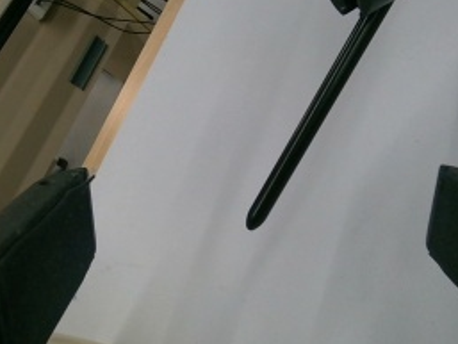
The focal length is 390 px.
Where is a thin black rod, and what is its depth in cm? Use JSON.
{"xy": [369, 22], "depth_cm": 13.4}
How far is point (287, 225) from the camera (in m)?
0.213
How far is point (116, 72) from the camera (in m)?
2.088
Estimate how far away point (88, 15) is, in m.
1.432
